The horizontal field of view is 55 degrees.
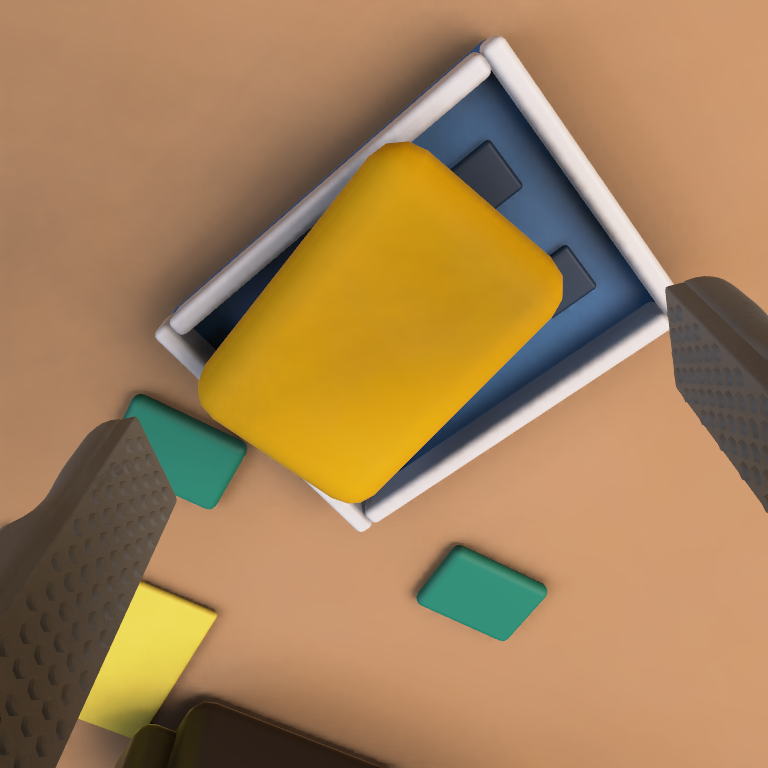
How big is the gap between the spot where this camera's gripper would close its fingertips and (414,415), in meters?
0.04

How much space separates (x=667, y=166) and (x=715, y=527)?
128 mm

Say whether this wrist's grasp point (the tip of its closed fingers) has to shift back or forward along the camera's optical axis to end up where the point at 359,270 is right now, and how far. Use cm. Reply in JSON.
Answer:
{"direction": "forward", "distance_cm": 2.6}

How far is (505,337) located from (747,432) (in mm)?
77

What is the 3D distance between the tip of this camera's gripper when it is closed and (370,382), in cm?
4.0

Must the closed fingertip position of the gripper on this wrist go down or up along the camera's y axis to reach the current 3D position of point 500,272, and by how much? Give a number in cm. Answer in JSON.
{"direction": "up", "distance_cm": 3.0}

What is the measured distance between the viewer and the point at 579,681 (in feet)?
0.95

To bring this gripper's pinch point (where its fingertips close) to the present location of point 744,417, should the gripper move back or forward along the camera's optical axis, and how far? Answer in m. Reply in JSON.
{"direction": "back", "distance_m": 0.038}

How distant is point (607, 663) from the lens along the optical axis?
0.940ft

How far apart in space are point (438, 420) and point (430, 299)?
0.03 metres

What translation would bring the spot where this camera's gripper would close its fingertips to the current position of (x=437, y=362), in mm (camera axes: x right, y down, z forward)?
(10, -9, 36)

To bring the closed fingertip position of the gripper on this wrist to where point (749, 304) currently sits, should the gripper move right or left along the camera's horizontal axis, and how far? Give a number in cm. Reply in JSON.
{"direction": "right", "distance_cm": 5.6}

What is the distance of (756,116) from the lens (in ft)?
0.64

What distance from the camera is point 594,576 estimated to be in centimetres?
26.7

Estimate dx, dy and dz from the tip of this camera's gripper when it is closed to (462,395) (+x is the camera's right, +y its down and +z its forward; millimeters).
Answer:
(17, -1, 42)

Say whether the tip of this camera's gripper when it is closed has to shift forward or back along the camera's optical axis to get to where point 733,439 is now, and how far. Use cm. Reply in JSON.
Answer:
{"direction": "back", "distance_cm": 3.1}

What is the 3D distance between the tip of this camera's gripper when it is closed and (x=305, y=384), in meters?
0.05

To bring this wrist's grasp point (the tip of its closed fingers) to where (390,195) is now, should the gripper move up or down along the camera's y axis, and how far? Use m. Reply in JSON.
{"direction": "up", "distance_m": 0.046}

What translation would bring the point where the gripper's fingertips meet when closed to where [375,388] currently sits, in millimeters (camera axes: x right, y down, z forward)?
(-6, -2, 40)

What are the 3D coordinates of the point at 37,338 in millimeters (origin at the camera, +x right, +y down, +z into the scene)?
(-108, -14, 228)
